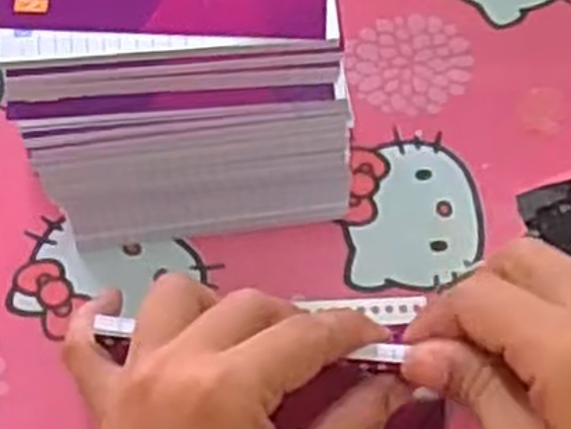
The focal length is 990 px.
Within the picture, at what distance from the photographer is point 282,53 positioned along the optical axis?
383 millimetres

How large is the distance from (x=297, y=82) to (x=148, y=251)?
136mm

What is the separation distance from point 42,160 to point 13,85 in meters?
0.039

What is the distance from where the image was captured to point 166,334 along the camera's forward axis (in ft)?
1.086

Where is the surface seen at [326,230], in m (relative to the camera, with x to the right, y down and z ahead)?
(0.020, 0.007, 0.489)

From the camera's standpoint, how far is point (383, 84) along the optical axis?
526 millimetres

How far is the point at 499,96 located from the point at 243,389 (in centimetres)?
28.1

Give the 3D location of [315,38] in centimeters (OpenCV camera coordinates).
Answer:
(1.1, -6.7, 37.7)

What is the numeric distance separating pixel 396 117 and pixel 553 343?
24.2 centimetres

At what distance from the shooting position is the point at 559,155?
508mm

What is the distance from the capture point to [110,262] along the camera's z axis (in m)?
0.481

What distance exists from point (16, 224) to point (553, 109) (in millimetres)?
279

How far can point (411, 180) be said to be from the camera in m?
0.503

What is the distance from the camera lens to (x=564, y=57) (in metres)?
0.535

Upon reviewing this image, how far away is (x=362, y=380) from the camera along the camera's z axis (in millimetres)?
343

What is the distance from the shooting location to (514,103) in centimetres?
52.3

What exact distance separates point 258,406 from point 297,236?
0.193 m

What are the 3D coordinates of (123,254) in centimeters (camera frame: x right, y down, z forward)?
(-7.9, 1.9, 48.2)
